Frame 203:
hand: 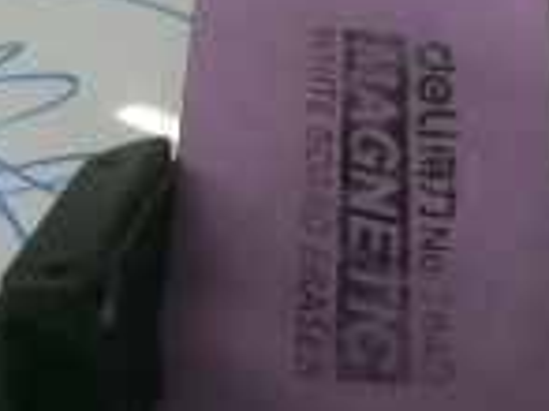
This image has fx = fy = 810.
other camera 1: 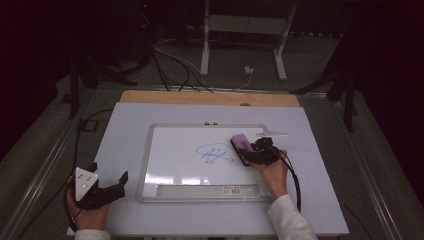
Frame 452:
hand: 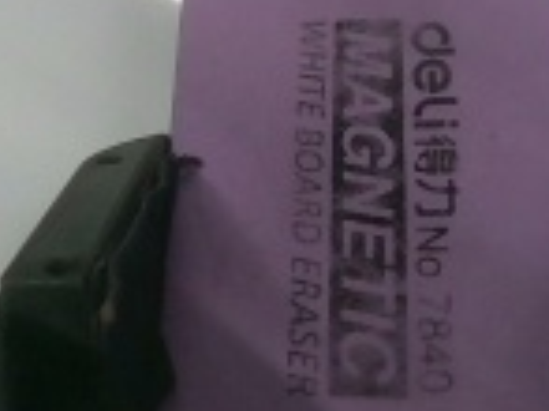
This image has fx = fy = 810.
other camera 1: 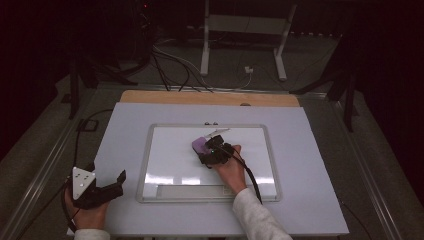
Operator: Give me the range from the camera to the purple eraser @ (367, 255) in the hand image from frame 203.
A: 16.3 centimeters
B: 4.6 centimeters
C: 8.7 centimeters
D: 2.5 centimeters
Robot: C
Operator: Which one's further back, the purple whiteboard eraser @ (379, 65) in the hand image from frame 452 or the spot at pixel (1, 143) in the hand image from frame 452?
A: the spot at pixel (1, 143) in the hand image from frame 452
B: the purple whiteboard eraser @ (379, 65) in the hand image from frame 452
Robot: A
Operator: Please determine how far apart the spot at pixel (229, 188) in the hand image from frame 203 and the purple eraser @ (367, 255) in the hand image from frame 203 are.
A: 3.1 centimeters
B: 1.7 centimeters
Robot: B
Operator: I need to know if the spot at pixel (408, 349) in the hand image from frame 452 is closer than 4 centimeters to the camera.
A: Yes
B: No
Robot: B
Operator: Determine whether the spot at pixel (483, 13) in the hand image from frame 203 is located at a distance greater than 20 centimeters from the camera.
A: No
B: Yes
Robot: A
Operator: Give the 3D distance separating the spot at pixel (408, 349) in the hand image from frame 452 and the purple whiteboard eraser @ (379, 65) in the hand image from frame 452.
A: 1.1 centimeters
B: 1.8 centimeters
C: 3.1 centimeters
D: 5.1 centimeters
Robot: C
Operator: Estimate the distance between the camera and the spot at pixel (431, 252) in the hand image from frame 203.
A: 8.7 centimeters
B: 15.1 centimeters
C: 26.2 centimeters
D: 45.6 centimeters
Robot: A
